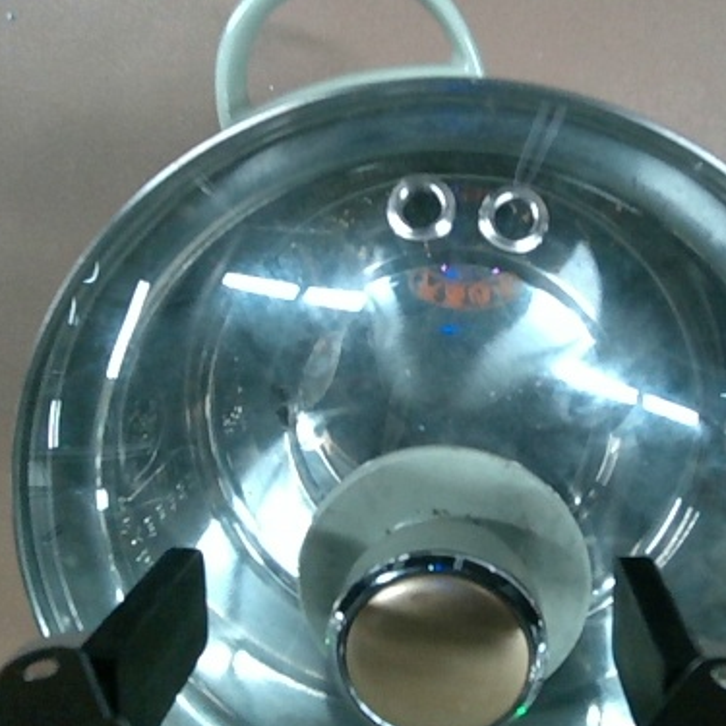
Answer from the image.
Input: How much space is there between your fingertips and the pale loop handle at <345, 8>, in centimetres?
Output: Right now, the pale loop handle at <345, 8> is 24 centimeters from the gripper tips.
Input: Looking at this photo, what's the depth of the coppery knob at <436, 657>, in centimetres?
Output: The coppery knob at <436, 657> sits 15 centimeters from the camera.
